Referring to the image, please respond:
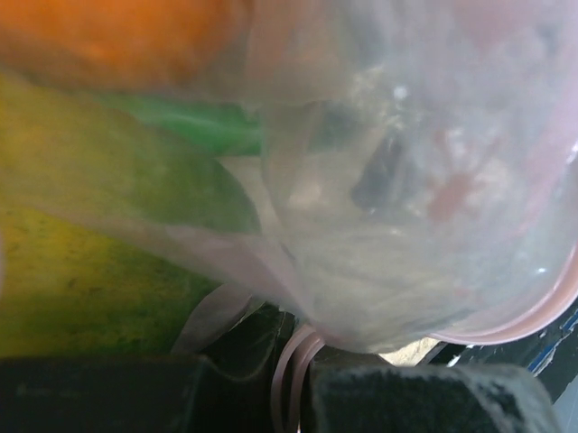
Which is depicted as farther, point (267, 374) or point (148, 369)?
point (267, 374)

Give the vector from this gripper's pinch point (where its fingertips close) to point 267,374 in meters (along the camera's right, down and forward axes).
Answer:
(-0.009, -0.001, -0.088)

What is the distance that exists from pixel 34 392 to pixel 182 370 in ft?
0.04

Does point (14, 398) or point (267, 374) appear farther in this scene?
point (267, 374)

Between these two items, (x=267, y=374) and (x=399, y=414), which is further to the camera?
(x=267, y=374)

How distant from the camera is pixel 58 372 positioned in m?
0.03

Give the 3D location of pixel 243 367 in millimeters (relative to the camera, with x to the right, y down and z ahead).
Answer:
(-8, 26, 68)

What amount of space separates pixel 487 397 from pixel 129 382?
29mm

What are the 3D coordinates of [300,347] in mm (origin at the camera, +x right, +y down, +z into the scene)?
(2, 27, 81)

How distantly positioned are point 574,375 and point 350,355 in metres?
0.31

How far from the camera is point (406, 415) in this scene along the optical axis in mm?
29

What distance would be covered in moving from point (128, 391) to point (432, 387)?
24mm

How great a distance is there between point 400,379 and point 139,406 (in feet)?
0.07

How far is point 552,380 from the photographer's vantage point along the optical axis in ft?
0.88

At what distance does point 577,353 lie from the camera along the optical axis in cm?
28.0

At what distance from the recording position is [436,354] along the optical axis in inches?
8.24

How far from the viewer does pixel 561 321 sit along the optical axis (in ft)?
0.86

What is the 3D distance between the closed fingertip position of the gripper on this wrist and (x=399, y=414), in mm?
119

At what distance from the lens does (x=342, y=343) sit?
3.23 inches

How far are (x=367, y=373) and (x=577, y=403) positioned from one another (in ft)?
1.23

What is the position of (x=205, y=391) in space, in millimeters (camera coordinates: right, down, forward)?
(-8, 16, 37)

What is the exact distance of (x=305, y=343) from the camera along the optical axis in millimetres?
83

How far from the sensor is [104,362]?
0.113 ft
